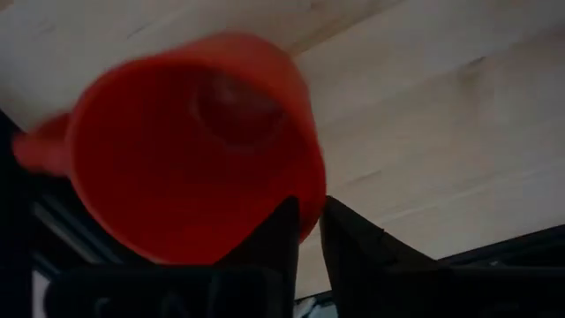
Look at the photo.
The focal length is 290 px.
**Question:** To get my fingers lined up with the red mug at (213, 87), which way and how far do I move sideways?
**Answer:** 5.0 cm left.

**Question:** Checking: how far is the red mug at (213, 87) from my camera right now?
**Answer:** 15.8 cm.

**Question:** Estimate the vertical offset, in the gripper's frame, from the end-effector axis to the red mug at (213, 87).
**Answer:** 4.0 cm up.

